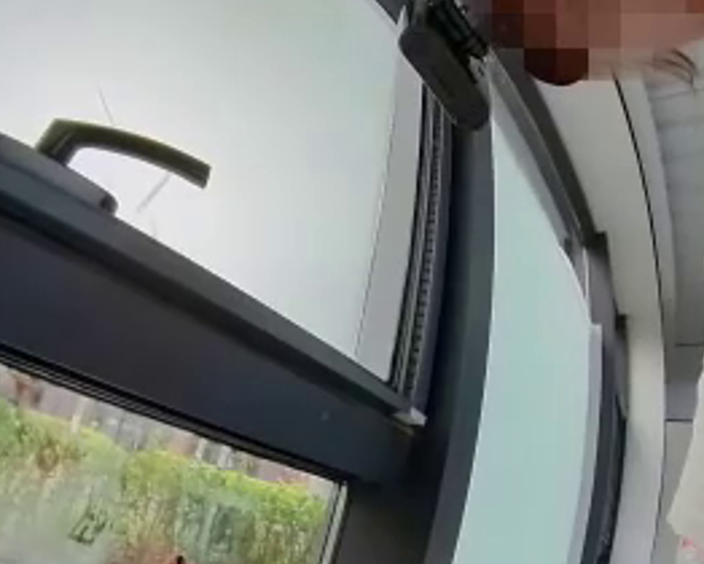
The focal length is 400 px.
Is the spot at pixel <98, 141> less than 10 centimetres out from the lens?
No
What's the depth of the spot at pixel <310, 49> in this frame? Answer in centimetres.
It's about 54.7 centimetres away.
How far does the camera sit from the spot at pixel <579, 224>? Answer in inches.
Approximately 81.1 inches.
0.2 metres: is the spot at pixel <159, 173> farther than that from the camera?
Yes
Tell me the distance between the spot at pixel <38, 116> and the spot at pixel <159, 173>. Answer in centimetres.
Roughly 10.6 centimetres.
